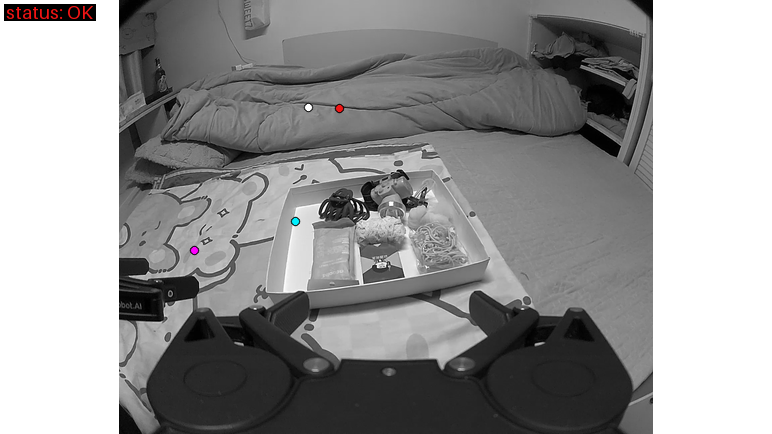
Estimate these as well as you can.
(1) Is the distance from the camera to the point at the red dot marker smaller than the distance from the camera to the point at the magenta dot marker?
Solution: no
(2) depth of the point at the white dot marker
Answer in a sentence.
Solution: The depth is 29.9 inches.
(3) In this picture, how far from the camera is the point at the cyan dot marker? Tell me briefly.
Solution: 18.9 inches, roughly.
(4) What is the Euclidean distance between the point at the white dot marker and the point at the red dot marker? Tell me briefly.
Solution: Looks like 4.5 inches.
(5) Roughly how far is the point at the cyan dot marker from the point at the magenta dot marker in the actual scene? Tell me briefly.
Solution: Around 9.9 inches.
